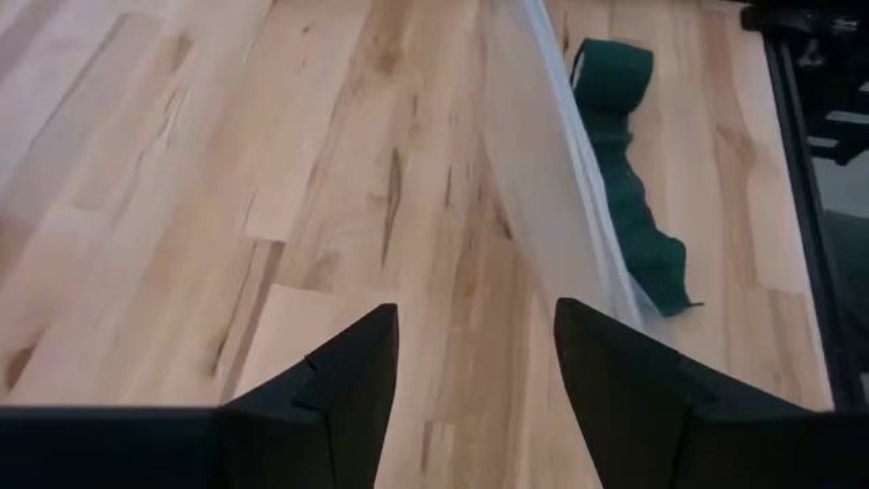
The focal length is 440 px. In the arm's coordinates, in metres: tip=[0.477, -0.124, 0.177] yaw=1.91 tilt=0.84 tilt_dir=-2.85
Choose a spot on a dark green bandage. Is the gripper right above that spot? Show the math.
Dark green bandage: at (625, 178)
Going straight down, the gripper lands at: (441, 418)
Gap right in the image ≈ 0.138 m
Gap up in the image ≈ 0.166 m
Image right, in the arm's axes = (cos(yaw), sin(yaw)) = (cos(1.91), sin(1.91)) = (-0.333, 0.943)
Image up, in the arm's axes = (-sin(yaw), cos(yaw)) = (-0.943, -0.333)
Move = gap right · image right + gap up · image up = 0.138 · (-0.333, 0.943) + 0.166 · (-0.943, -0.333) = (-0.202, 0.075) m
Target = tip + move = (0.477, -0.124) + (-0.202, 0.075) = (0.275, -0.049) m
Distance to move = √((-0.202)² + 0.075²) = 0.215 m
Lined up (within 0.02 m)? 0.215 ≥ 0.02, so no
